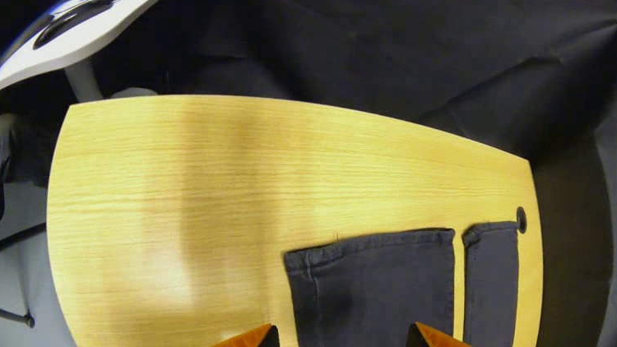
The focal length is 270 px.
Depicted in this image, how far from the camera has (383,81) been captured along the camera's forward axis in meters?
0.584

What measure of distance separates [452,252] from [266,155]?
0.645 ft

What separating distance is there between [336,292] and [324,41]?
566 millimetres

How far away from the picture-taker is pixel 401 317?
16.7 centimetres

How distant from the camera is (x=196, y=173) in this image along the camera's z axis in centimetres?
14.0

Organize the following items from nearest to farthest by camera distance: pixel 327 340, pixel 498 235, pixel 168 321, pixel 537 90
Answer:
pixel 168 321
pixel 327 340
pixel 498 235
pixel 537 90

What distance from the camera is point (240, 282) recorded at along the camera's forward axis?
0.434 feet

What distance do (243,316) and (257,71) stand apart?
712mm

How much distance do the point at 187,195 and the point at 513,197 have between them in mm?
447

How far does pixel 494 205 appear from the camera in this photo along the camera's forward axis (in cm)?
28.7

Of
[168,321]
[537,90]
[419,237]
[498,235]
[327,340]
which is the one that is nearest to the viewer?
[168,321]

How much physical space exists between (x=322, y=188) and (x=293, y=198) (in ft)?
0.077

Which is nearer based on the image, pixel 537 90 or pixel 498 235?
pixel 498 235

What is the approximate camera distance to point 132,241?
0.113 m

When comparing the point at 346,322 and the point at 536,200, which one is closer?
the point at 346,322

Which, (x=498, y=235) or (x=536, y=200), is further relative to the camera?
(x=536, y=200)

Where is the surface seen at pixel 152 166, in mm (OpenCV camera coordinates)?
(-87, -9, 129)

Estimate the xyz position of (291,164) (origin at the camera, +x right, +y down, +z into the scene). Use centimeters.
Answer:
(-1.1, -0.7, 17.0)

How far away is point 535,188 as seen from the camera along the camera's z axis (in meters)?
0.419

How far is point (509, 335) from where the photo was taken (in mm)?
232

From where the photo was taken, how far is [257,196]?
15.4 centimetres

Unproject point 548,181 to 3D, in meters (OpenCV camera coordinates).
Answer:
(0.509, -0.016, 0.397)

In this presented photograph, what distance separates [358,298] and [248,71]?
71.6 centimetres
